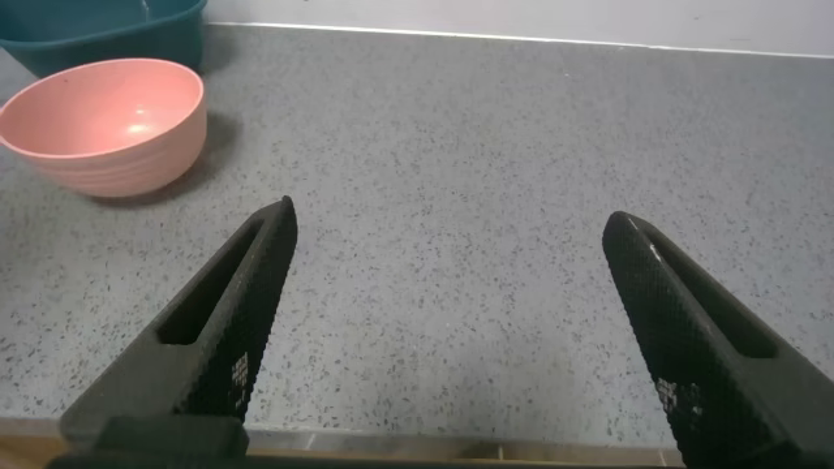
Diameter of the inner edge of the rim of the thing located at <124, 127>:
5.3 inches
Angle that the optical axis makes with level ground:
46°
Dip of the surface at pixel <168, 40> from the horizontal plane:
69°
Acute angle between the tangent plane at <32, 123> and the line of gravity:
17°
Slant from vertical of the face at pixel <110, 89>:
25°
